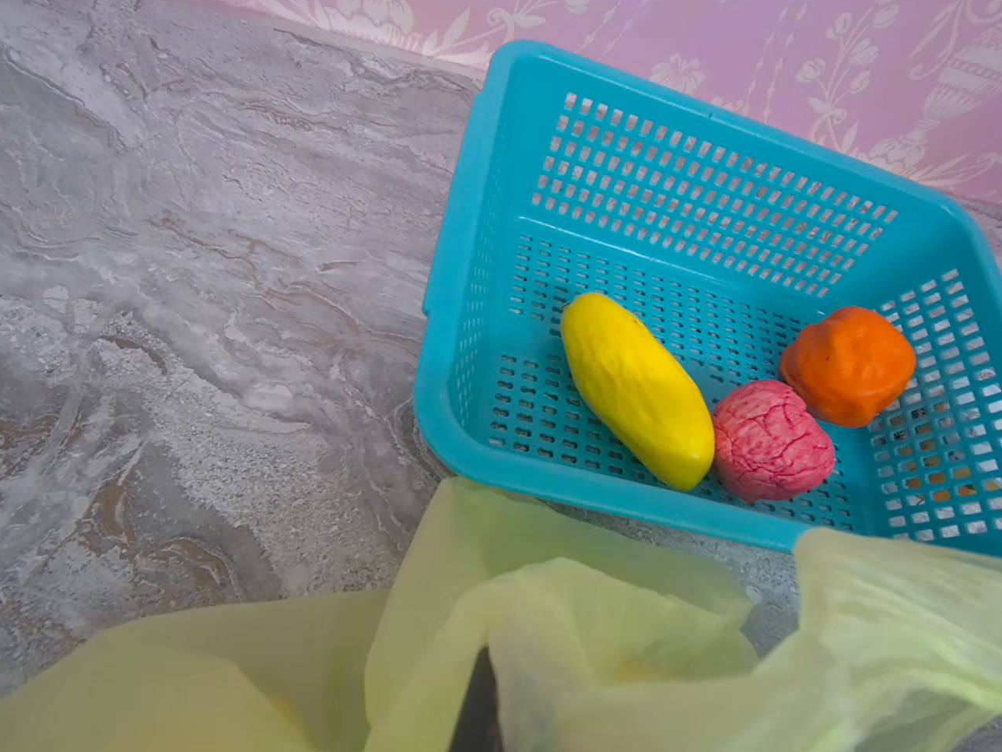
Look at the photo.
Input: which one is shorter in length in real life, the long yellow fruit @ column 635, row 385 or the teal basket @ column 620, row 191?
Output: The long yellow fruit
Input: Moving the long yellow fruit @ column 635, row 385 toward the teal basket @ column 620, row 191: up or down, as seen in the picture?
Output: Up
